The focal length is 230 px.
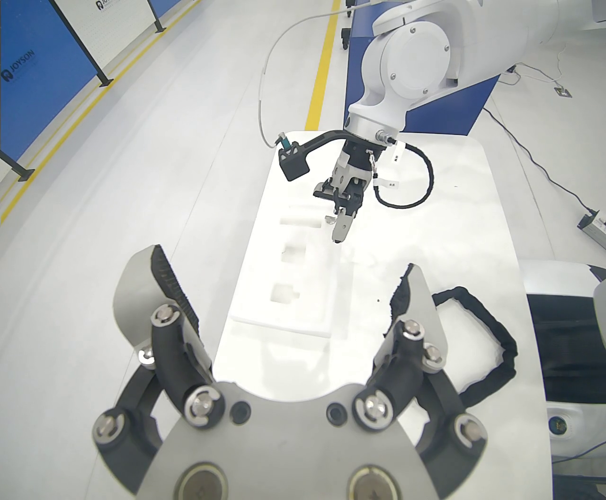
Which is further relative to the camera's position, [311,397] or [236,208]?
[236,208]

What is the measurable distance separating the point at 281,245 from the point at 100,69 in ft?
12.226

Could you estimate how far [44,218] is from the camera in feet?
5.257

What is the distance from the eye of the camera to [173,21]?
3.335m

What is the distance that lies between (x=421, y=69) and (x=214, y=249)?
121.2cm

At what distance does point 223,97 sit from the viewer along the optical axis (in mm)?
2003

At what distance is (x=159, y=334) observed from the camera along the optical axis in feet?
0.243

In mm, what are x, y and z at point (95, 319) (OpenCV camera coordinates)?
(-1055, 354, 1176)

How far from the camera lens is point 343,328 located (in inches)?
17.17

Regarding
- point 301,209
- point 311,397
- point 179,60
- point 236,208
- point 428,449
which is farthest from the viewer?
point 179,60

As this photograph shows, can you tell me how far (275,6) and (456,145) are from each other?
13.167 feet

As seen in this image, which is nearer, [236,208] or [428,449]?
[428,449]

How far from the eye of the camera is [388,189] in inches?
22.94

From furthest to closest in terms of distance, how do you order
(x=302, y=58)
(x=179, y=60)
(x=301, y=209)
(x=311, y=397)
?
(x=179, y=60) → (x=302, y=58) → (x=301, y=209) → (x=311, y=397)

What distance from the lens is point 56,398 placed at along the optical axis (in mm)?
1004

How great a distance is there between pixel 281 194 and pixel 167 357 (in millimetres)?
576

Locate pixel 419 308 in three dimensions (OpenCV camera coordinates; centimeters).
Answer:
(5.7, 2.4, 9.9)

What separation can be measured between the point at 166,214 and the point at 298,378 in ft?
4.628

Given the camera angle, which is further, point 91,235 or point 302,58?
point 302,58

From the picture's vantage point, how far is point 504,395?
13.77 inches

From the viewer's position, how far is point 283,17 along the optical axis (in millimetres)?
2716

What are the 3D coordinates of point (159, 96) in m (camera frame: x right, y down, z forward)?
(-1.302, -1.569, 2.169)

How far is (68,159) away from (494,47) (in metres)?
2.868
